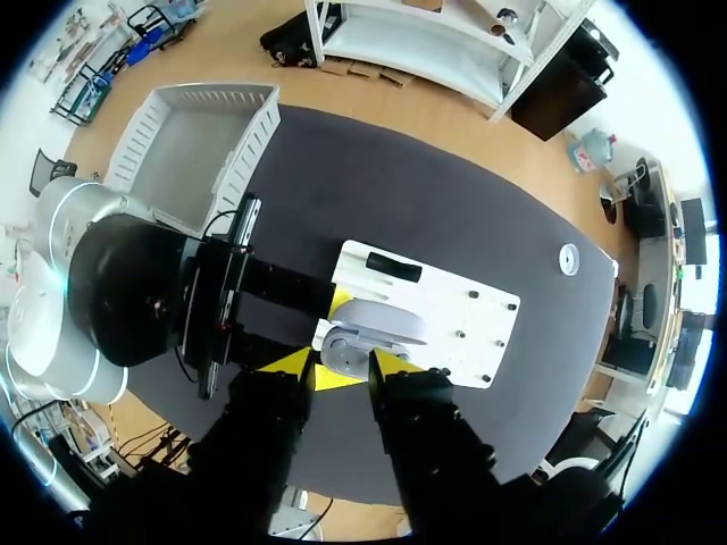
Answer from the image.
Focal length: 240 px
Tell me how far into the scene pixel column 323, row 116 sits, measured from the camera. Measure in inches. 13.3 in, roughly.
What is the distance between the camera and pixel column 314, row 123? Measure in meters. It's about 0.337 m away.
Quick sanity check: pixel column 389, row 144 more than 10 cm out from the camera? yes
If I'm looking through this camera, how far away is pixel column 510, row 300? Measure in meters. Pixel column 510, row 300 sits about 0.315 m away.
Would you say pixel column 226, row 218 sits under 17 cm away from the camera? no
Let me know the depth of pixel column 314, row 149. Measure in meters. Roughly 0.335 m.
